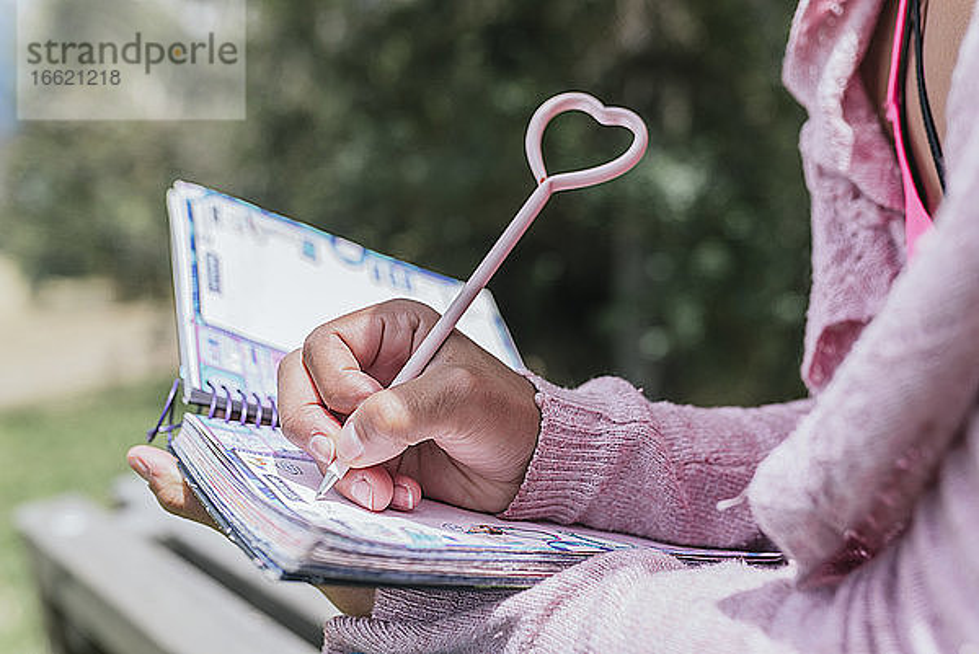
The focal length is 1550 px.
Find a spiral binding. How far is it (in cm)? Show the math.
Location: (214, 408)
Opposite edges: (160, 415), (274, 405)
Apparent span = √((274 - 160)² + (415 - 405)²) = 114 px
Actual span ≈ 5.0 cm
Distance from the camera = focal length · actual span / apparent span = 1550 · 5.0 / 114 = 68.0 cm
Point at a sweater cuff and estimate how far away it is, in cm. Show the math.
Location: (565, 455)
Opposite edges: (549, 519), (586, 385)
Apparent span = √((586 - 549)² + (519 - 385)²) = 139 px
Actual span ≈ 5.9 cm
Distance from the camera = focal length · actual span / apparent span = 1550 · 5.9 / 139 = 65.8 cm
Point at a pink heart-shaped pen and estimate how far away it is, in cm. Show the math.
Location: (522, 220)
Opposite edges: (317, 494), (611, 106)
Apparent span = √((611 - 317)² + (494 - 106)²) = 487 px
Actual span ≈ 20.0 cm
Distance from the camera = focal length · actual span / apparent span = 1550 · 20.0 / 487 = 63.7 cm
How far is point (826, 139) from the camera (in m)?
0.724
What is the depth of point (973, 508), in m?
0.472
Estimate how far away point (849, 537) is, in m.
0.512
